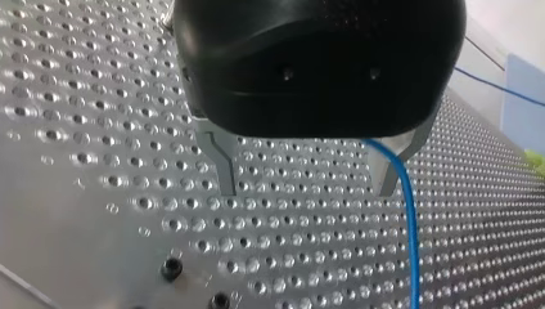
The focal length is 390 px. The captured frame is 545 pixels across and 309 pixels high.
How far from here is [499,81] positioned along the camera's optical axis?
44.25 inches

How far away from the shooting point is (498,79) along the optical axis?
112.2 cm

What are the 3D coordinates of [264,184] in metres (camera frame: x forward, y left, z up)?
(0.282, 0.009, -0.013)

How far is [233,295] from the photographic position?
212 mm

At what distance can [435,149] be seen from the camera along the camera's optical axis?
512mm

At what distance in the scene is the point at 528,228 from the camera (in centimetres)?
52.7

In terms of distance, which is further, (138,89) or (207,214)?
(138,89)

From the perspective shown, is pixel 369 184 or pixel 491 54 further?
pixel 491 54

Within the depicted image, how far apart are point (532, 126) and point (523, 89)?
156 mm

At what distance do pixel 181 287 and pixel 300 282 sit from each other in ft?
0.257

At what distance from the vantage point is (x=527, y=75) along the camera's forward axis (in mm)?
1104

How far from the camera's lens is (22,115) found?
0.681 ft

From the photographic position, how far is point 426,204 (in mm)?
404

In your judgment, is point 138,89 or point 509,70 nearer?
point 138,89

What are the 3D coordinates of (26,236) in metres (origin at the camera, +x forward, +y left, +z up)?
(0.172, 0.110, -0.030)

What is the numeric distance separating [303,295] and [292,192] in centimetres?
8.1

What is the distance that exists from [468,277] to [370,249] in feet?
0.395
